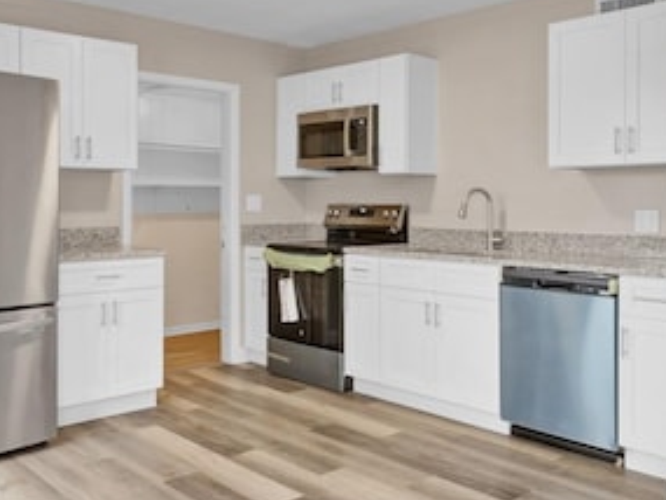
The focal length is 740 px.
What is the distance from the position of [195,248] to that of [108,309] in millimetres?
2581

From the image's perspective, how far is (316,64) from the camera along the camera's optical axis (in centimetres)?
586

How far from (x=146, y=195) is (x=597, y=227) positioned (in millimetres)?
3948

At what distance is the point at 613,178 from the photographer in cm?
409

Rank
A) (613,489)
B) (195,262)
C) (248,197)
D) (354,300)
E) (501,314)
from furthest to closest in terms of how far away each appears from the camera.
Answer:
(195,262) → (248,197) → (354,300) → (501,314) → (613,489)

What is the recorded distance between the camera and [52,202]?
3679 millimetres

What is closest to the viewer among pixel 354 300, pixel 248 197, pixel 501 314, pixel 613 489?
pixel 613 489

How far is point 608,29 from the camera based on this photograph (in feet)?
12.2

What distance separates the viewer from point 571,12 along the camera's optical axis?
4191mm

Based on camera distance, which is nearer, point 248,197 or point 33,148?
point 33,148

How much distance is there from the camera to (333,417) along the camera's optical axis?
4.25 metres

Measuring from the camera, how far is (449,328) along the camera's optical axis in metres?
4.14

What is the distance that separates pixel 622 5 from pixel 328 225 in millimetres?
2624

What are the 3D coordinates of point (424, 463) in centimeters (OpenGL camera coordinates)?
(42, -99, -352)

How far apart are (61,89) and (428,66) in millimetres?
2354

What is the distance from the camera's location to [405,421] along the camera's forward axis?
418 centimetres

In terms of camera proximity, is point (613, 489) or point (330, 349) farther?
point (330, 349)

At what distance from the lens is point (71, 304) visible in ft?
13.1

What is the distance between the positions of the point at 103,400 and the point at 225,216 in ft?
5.81

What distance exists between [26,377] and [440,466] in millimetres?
2038

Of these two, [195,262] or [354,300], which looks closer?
[354,300]

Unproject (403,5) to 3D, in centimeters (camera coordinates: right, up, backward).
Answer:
(44, 156, -459)

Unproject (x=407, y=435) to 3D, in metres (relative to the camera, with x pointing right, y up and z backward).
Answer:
(0.39, -0.96, -3.93)
